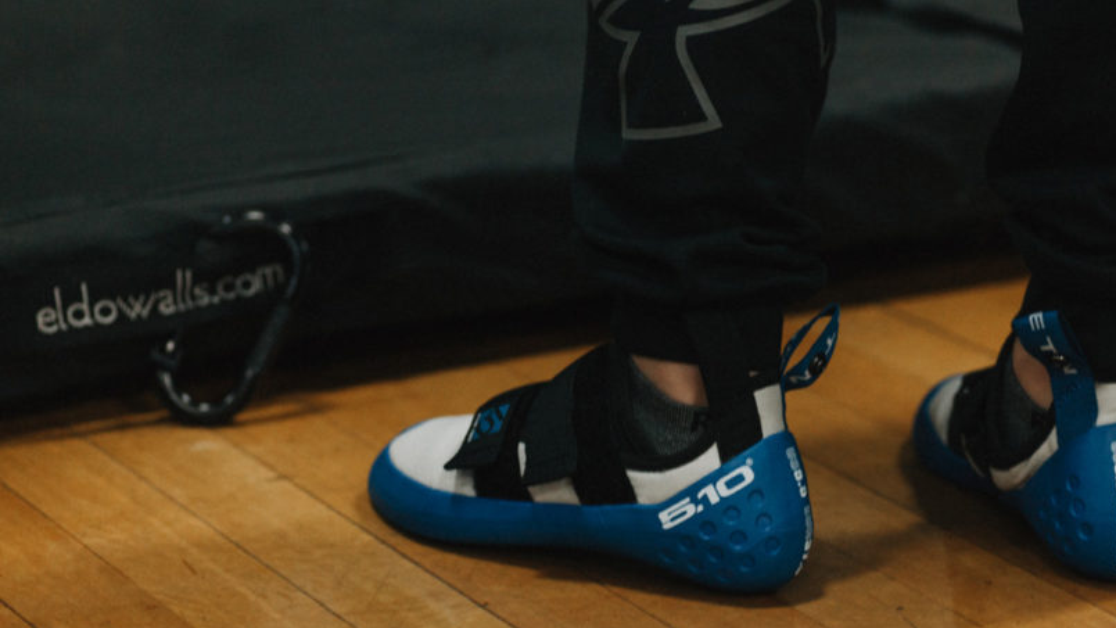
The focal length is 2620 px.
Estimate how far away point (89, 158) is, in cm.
174.3
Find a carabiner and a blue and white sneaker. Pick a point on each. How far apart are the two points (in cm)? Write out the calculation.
Carabiner: at (262, 344), depth ≈ 165.3 cm
Blue and white sneaker: at (610, 483), depth ≈ 139.4 cm
Gap across the image ≈ 23.9 cm
Depth gap = 165.3 - 139.4 = 25.9 cm
Total distance = √(gap across the image² + depth gap²) = √(23.9² + 25.9²) = 35.2 cm
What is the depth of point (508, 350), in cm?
177.0
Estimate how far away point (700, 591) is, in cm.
140.1
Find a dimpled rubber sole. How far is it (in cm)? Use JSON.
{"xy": [664, 535], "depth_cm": 138.2}
